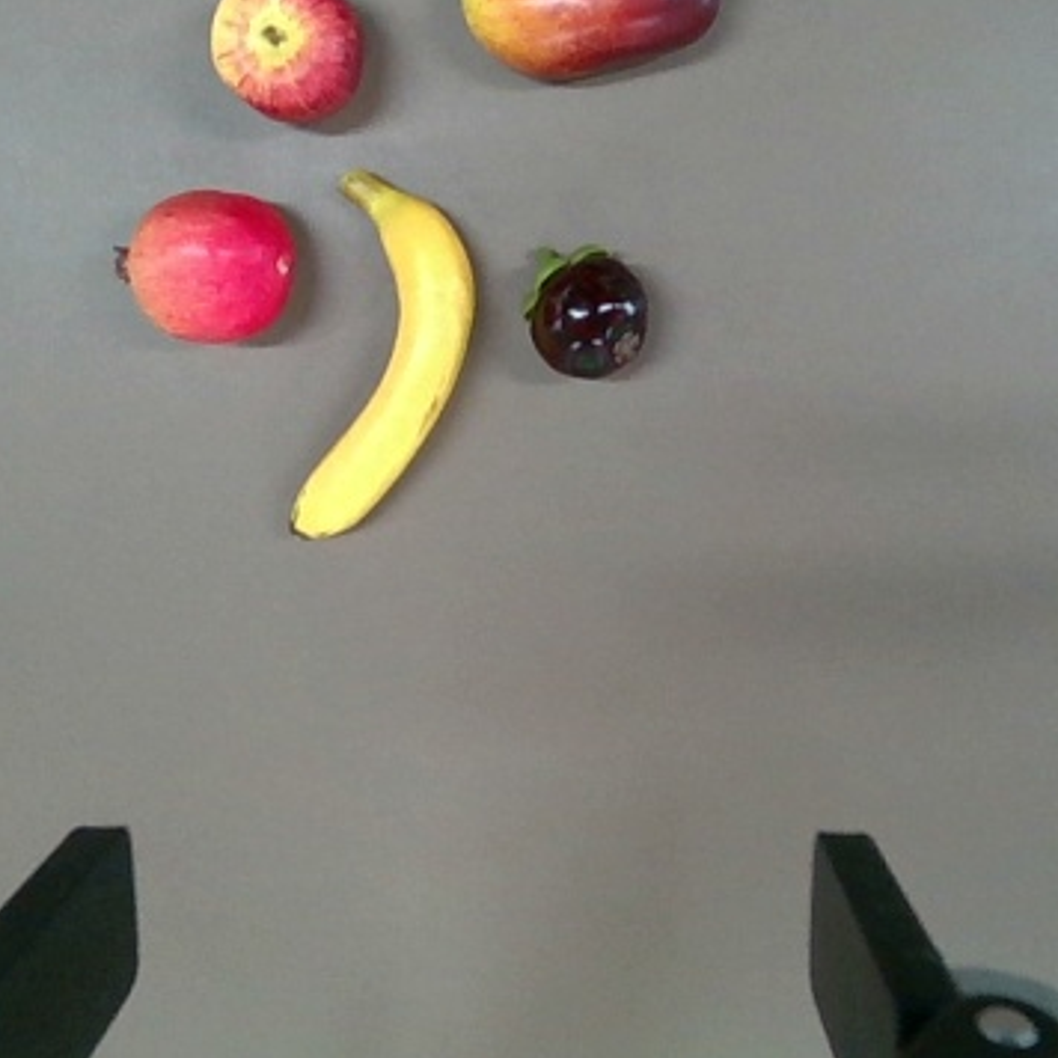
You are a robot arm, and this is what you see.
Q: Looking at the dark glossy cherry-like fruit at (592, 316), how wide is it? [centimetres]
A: Approximately 6 cm
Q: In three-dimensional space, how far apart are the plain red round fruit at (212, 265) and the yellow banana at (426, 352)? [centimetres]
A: Approximately 11 cm
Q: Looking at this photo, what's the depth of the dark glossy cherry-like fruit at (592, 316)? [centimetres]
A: Approximately 56 cm
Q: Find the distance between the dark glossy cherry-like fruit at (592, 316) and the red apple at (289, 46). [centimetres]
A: Approximately 19 cm
